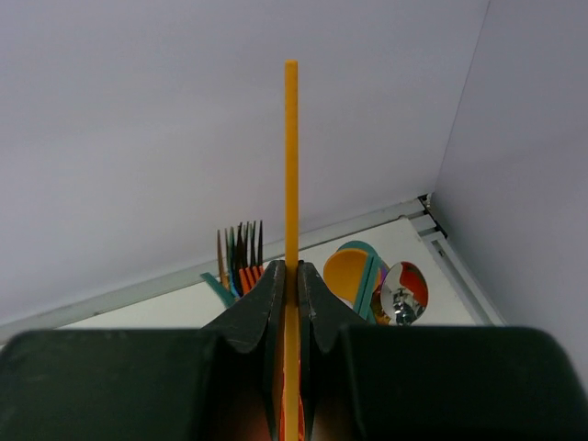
> Depth reading at the spot at pixel column 42, row 102, in mm? Tell me briefly.
Close to 265 mm.
> Depth reading at the spot at pixel column 137, row 51, in mm? Tell me briefly.
Close to 258 mm.
> Depth reading at the spot at pixel column 443, row 322, in mm? Tell me briefly.
Close to 377 mm.
